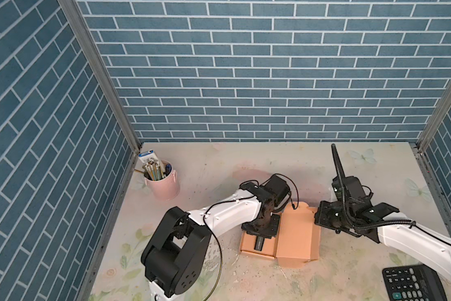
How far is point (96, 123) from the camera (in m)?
1.003
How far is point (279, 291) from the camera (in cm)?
86.6
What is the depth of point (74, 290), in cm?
88.8
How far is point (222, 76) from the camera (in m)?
1.033
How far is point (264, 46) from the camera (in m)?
0.942
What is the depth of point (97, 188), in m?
0.994
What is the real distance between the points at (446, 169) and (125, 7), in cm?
119.6
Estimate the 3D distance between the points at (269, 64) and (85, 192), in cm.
71.3
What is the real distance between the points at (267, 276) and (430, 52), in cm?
87.4
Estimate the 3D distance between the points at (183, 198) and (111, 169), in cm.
29.4
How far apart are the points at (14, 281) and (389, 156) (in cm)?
123.3
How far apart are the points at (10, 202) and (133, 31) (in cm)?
57.4
